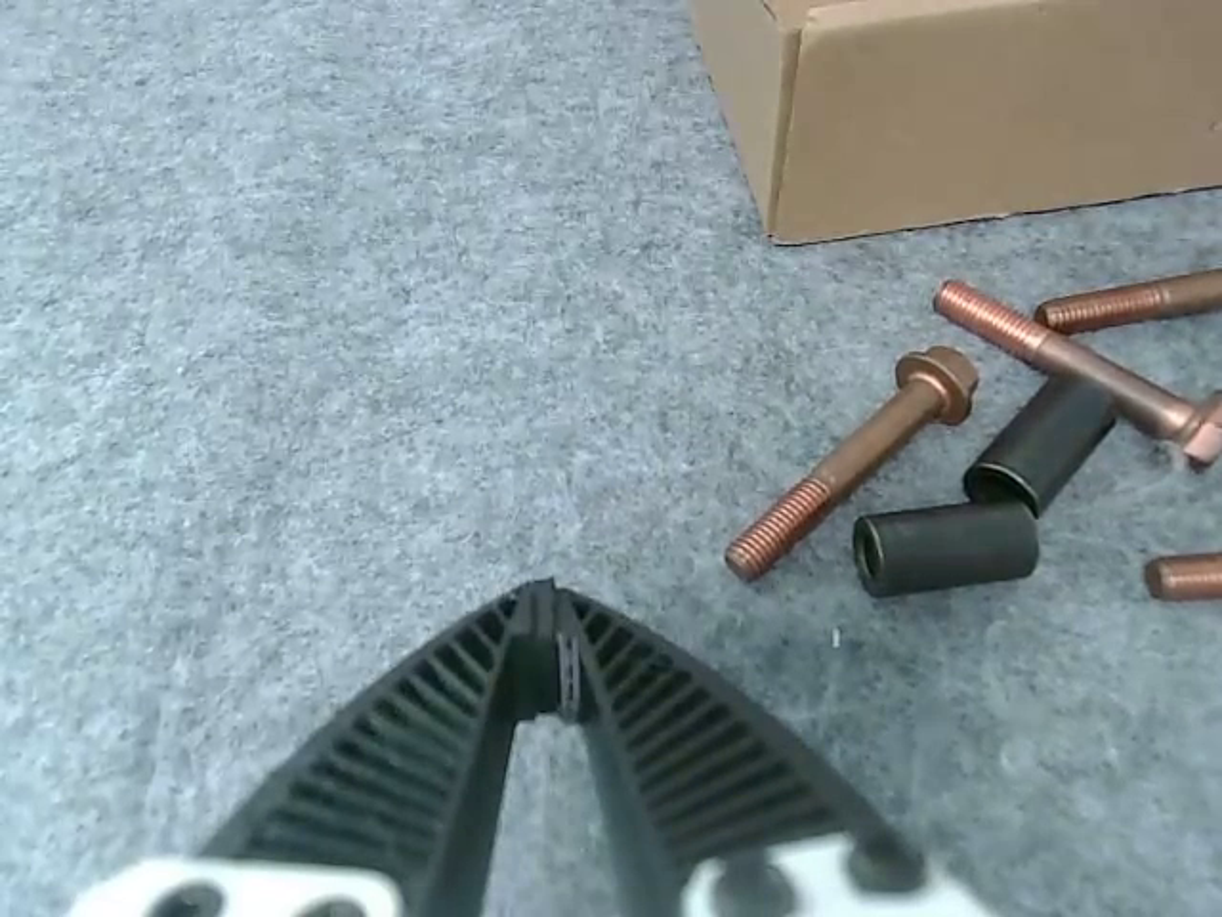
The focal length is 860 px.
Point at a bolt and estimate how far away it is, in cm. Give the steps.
Pixel: (860, 467)
Edge pixels: (742, 578), (964, 357)
Size in pixels = sqrt((964 - 742)^2 + (578 - 357)^2) = 313 px
True size: about 7.5 cm
Depth = focal length * true size / size in pixels = 860 * 7.5 / 313 = 20.6 cm
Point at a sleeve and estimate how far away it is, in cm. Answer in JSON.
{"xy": [948, 551], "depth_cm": 17.8}
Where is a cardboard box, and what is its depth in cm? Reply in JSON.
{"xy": [993, 113], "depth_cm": 21.4}
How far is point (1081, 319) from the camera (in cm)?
21.9
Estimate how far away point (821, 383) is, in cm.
22.0
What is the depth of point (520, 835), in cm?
16.8
